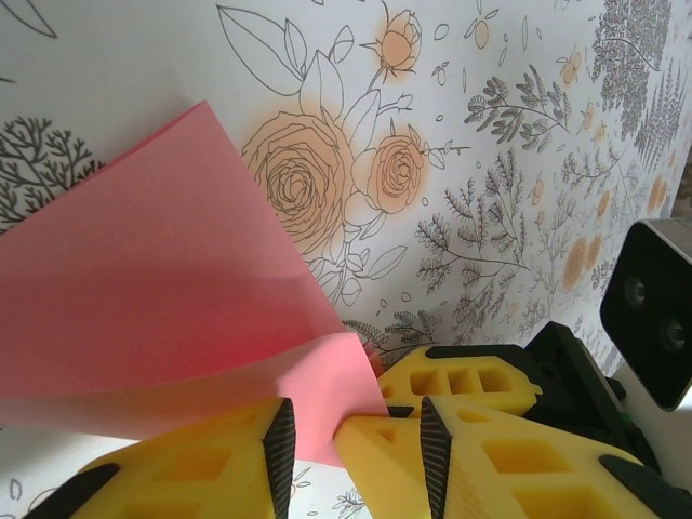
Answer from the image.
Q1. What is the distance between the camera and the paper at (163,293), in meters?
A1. It's about 0.091 meters away.

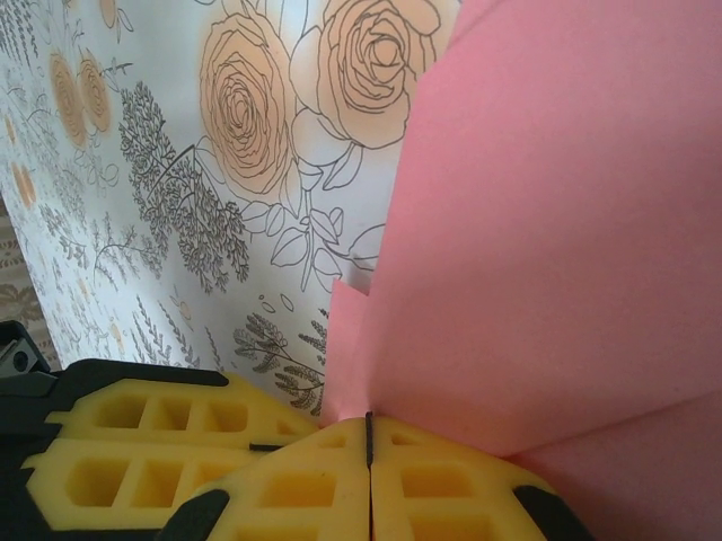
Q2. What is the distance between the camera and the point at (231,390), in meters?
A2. It's about 0.115 meters away.

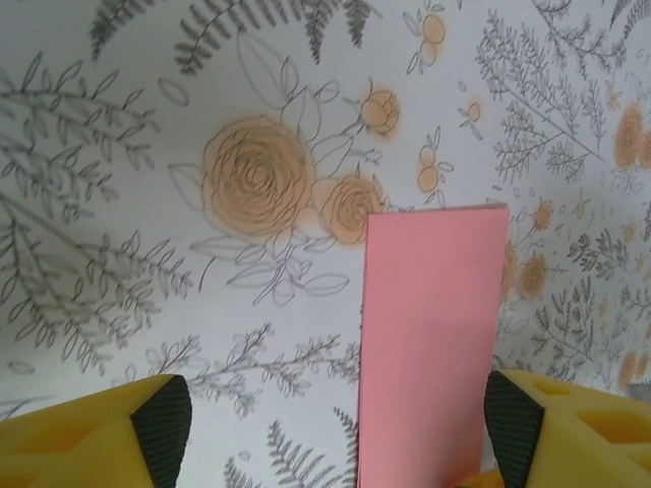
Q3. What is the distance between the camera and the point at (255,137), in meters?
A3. It's about 0.128 meters away.

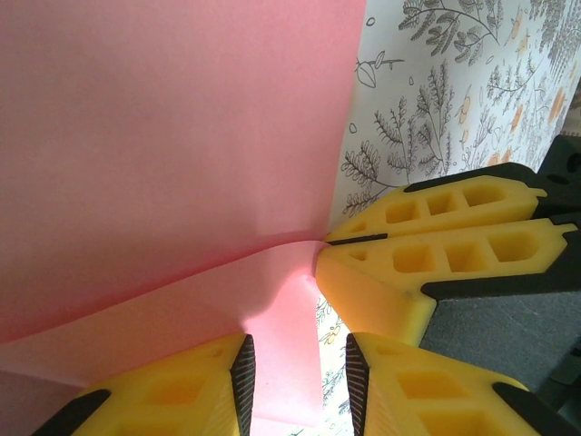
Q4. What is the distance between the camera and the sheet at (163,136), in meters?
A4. It's about 0.065 meters away.

